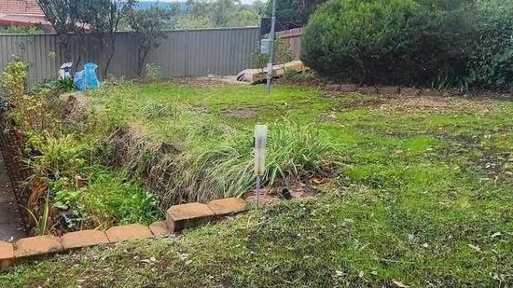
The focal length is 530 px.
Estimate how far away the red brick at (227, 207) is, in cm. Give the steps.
Endpoints: (210, 209), (246, 203)
True size ≈ 24.4 cm
Size in the image = sqrt((246 - 210)^2 + (209 - 203)^2) = 36 px
Distance = focal length * true size / size in the image = 530 * 24.4 / 36 = 359.2 cm
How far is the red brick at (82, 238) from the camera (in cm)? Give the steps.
Endpoints: (61, 242), (106, 235)
True size ≈ 27.2 cm
Size in the image = sqrt((106 - 61)^2 + (242 - 235)^2) = 46 px
Distance = focal length * true size / size in the image = 530 * 27.2 / 46 = 313.4 cm
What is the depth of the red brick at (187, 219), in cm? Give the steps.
Endpoints: (167, 222), (210, 207)
True size ≈ 29.1 cm
Size in the image = sqrt((210 - 167)^2 + (222 - 207)^2) = 46 px
Distance = focal length * true size / size in the image = 530 * 29.1 / 46 = 335.3 cm
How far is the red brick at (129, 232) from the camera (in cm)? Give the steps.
Endpoints: (106, 236), (151, 230)
True size ≈ 27.9 cm
Size in the image = sqrt((151 - 106)^2 + (236 - 230)^2) = 45 px
Distance = focal length * true size / size in the image = 530 * 27.9 / 45 = 328.6 cm
